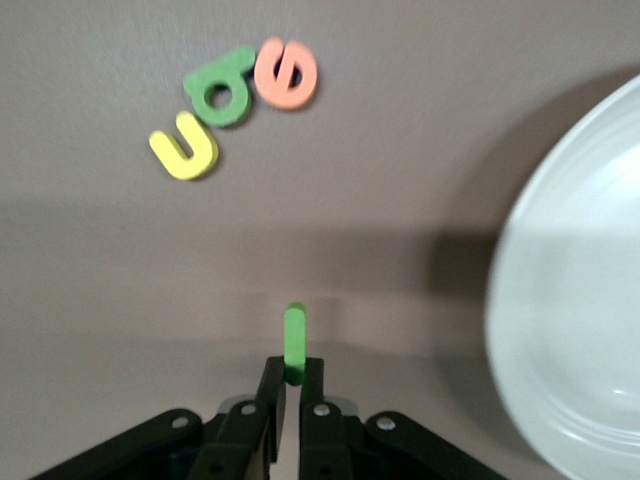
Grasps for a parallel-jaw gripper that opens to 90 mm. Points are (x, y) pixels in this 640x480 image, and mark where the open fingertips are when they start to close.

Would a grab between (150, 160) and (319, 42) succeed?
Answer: Yes

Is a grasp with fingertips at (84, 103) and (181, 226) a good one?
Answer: No

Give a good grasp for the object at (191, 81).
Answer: [[193, 45], [257, 142]]

